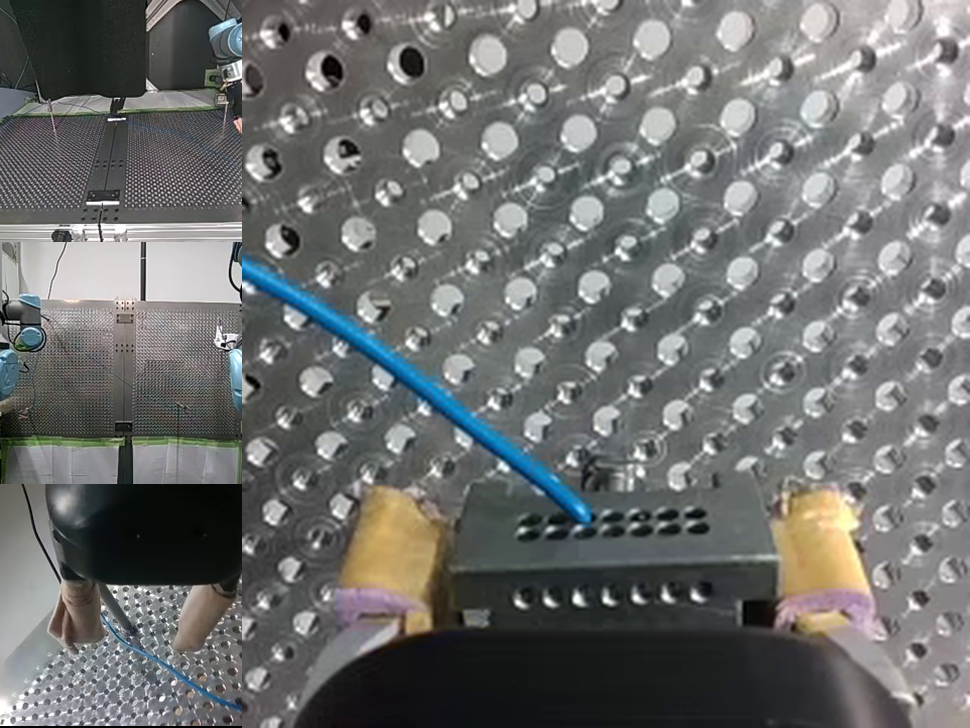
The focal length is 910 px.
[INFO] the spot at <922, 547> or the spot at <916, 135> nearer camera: the spot at <916, 135>
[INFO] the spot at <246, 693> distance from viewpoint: 0.292 m
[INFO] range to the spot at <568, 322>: 0.251 m
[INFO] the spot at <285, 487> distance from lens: 0.266 m
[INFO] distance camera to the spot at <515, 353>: 0.254 m
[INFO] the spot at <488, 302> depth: 0.247 m
